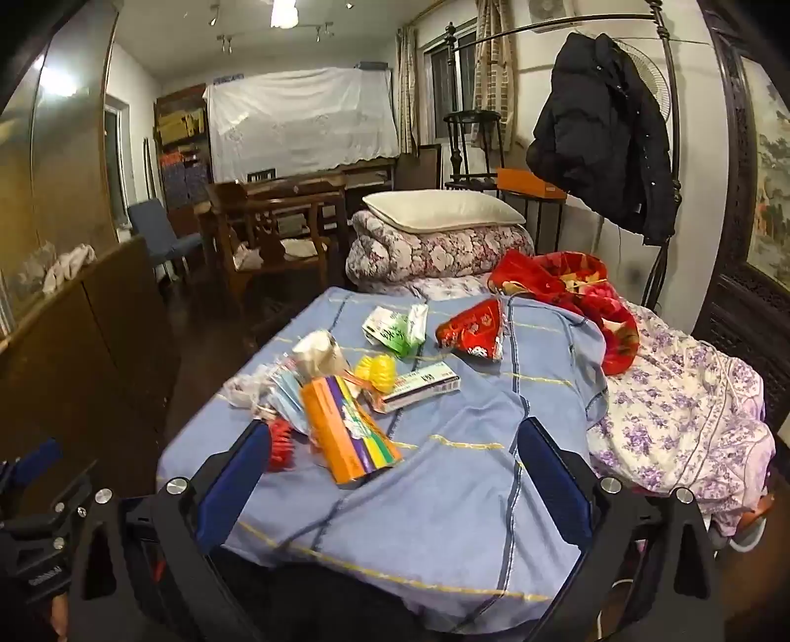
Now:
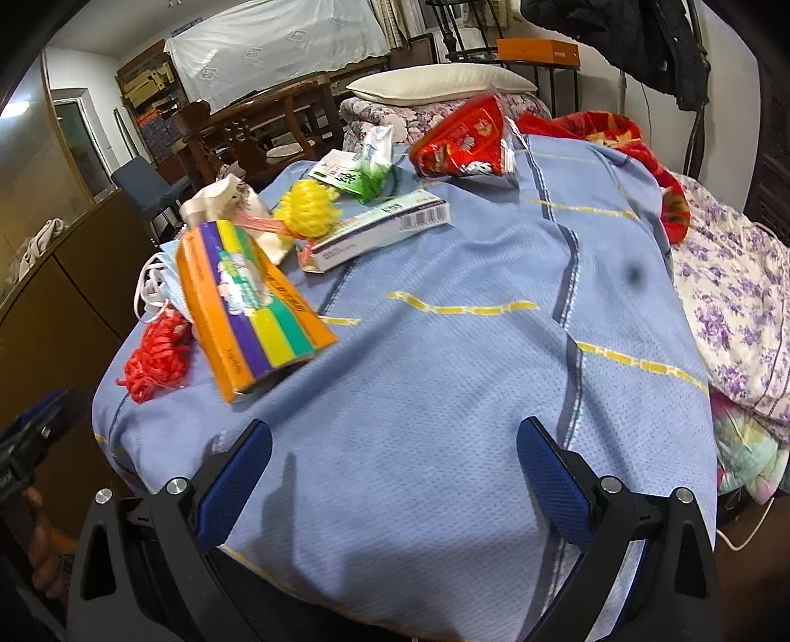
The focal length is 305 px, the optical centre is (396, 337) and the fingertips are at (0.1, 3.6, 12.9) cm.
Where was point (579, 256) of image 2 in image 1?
[528, 416]
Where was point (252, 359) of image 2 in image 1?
[365, 463]
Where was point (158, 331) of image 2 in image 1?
[279, 432]
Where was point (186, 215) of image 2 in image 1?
[302, 360]
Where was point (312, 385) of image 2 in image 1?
[392, 479]
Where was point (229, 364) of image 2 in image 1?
[349, 463]
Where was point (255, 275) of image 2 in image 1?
[360, 415]
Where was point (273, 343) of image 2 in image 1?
[376, 456]
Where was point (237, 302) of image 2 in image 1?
[356, 432]
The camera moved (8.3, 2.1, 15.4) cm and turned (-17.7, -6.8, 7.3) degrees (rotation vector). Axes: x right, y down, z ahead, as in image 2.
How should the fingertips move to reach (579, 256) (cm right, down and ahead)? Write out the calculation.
Match in image 1: (528, 416)
Lens distortion: too large to triangulate
Estimated depth ≈ 15.8 cm
Right of the camera ≈ 11.2 cm
Down from the camera ≈ -4.9 cm
From the fingertips = (right, down, depth) - fingertips = (11.2, -4.9, 15.8) - (0.1, 3.6, 12.9) = (11.1, -8.5, 2.9) cm
Between the fingers? no
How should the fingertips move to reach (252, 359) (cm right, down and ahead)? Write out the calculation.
Match in image 1: (365, 463)
Lens distortion: small
Without the rotation = (365, 463) rotated by (17.7, 6.8, -7.3) degrees = (412, 363)
Parallax in x = 412 - 252 = 160 px
Pixels from centre = 412 - 396 = 16 px
Depth = (focal length × move right - pixels from centre × move ahead) / parallax = (305 × 8.3 - 16 × 15.4) / 160 = (2531.5 - 246.4) / 160 = 2285.1 / 160 = 14.3 cm
Right of the camera ≈ -7.4 cm
Down from the camera ≈ 1.1 cm
From the fingertips = (right, down, depth) - fingertips = (-7.4, 1.1, 14.3) - (0.1, 3.6, 12.9) = (-7.5, -2.5, 1.4) cm
Between the fingers? no
